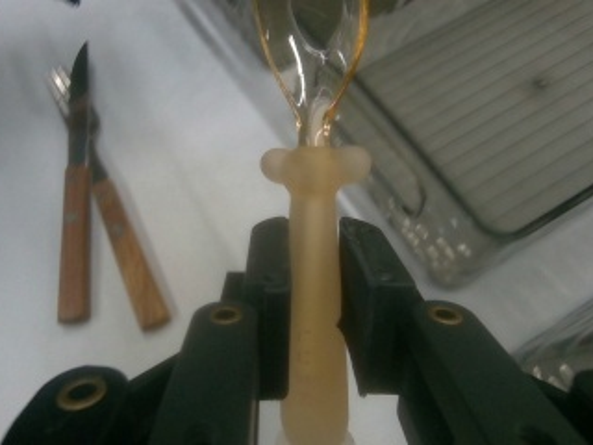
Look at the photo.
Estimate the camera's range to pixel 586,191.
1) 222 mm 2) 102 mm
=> 1) 222 mm
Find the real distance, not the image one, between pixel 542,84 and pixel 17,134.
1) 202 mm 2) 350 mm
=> 2) 350 mm
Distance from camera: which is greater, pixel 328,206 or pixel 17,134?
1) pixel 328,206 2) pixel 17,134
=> 2) pixel 17,134
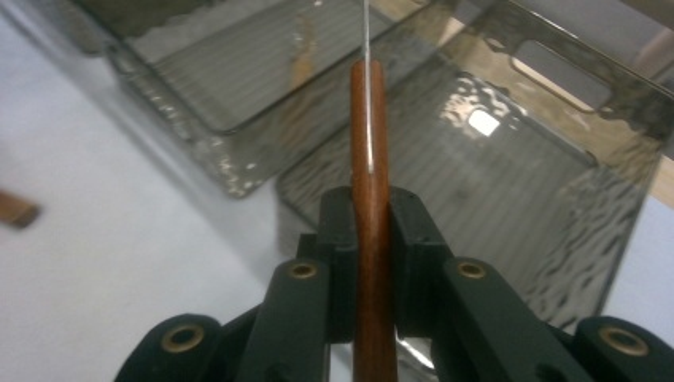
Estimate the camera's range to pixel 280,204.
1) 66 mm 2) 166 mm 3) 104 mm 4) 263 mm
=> 2) 166 mm
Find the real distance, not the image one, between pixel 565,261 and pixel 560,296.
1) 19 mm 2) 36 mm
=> 2) 36 mm
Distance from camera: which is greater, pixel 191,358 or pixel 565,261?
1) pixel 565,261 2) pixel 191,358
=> 1) pixel 565,261
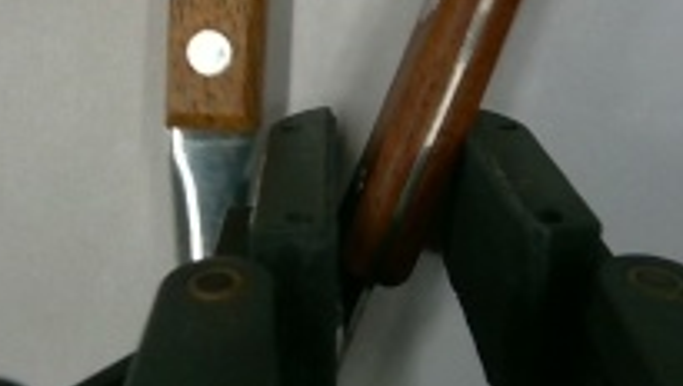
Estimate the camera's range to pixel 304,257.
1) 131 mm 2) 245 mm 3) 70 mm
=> 3) 70 mm
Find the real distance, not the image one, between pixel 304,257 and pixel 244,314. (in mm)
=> 9 mm
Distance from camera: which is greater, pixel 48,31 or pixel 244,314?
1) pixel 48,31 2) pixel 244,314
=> 1) pixel 48,31
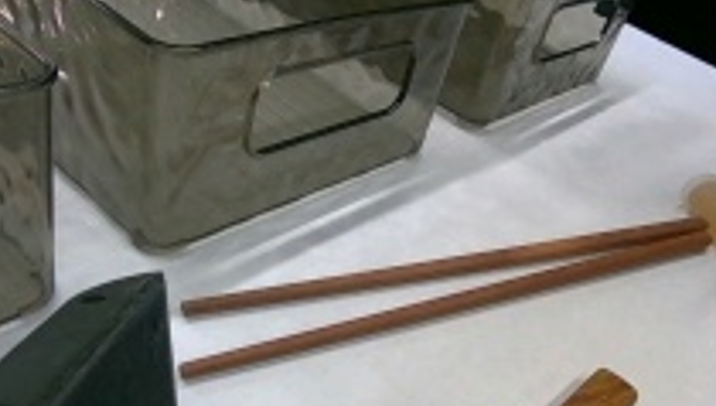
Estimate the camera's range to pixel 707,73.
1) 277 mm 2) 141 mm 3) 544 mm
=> 3) 544 mm
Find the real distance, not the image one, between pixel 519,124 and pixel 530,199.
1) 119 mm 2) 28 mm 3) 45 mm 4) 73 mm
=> 4) 73 mm
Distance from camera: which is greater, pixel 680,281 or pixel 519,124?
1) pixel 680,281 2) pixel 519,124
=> 2) pixel 519,124
